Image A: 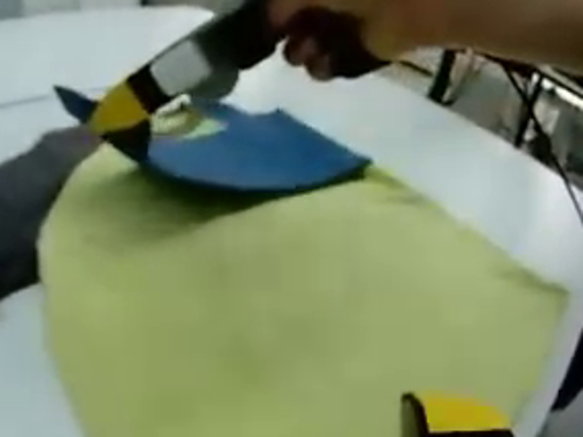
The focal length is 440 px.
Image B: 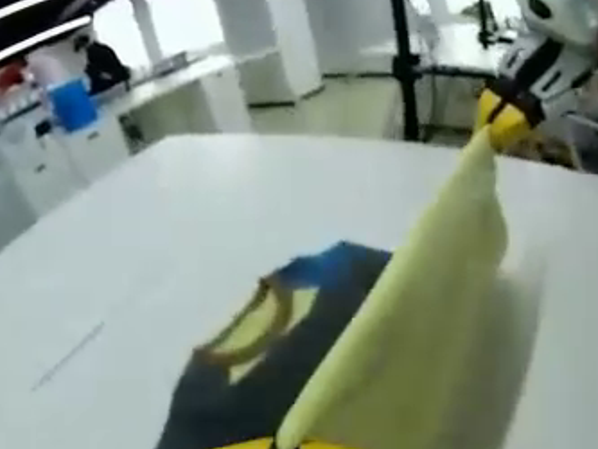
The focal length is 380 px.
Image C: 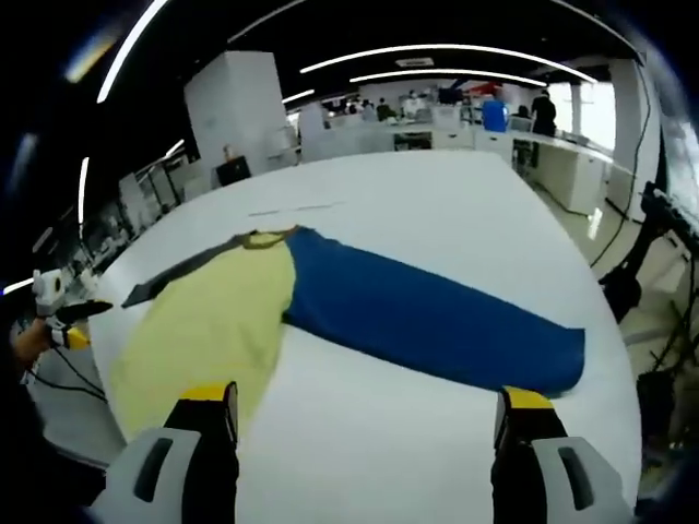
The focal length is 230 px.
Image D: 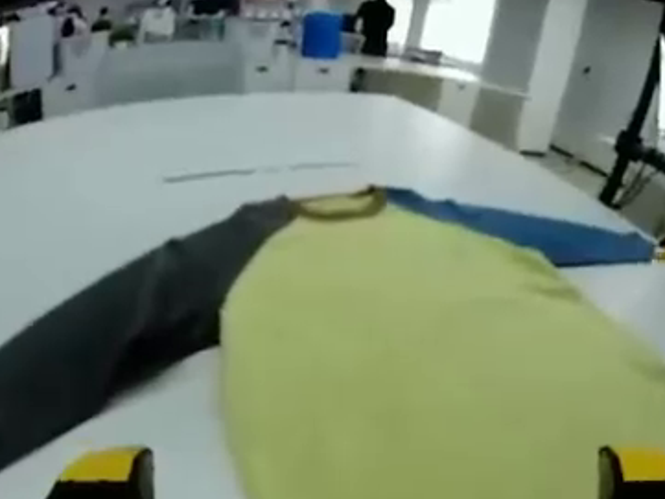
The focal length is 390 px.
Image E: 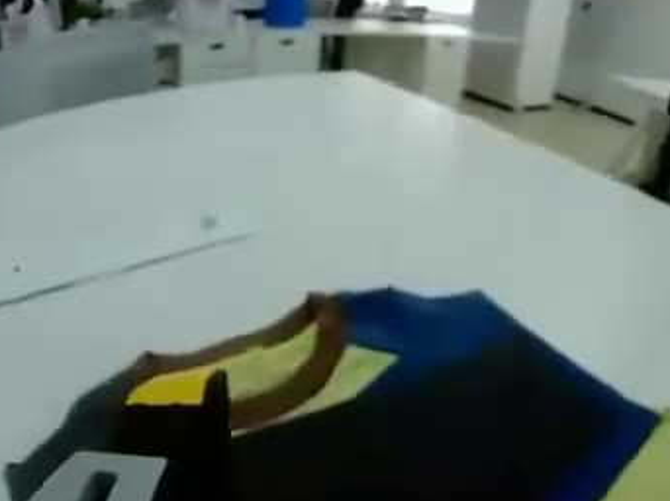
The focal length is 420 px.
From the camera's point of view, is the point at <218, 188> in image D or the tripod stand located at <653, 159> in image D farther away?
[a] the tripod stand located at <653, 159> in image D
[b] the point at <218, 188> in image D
a
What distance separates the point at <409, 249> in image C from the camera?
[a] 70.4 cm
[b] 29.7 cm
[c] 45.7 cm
b
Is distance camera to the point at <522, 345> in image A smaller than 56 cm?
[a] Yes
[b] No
a
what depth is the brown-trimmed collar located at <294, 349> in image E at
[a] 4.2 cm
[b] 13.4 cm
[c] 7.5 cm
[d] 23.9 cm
d
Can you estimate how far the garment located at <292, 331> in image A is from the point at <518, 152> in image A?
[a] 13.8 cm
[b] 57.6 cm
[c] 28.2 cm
b
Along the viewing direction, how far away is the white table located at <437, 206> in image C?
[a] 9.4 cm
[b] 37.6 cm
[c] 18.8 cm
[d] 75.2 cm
b
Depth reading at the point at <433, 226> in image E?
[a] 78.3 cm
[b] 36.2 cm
b
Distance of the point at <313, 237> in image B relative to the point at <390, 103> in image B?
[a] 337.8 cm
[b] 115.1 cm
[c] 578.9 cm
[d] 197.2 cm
a
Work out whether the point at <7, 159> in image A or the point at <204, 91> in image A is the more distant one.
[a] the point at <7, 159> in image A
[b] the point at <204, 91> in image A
a
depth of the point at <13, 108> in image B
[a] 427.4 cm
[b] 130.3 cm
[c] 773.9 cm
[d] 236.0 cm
a
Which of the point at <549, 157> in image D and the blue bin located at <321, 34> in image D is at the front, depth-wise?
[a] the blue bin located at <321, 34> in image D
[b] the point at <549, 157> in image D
a
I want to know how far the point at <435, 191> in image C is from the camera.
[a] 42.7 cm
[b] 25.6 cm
a
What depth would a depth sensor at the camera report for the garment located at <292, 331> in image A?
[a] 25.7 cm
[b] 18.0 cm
a
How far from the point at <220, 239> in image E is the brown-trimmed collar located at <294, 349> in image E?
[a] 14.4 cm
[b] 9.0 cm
a
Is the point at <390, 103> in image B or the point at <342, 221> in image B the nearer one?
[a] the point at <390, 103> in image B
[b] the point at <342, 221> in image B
b
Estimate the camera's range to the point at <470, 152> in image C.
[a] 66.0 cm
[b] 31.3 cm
a
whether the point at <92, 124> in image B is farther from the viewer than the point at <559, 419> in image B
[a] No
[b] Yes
b
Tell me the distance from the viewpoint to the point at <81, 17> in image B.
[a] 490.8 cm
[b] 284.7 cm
a
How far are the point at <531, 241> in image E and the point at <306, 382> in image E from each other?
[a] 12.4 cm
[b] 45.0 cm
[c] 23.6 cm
c
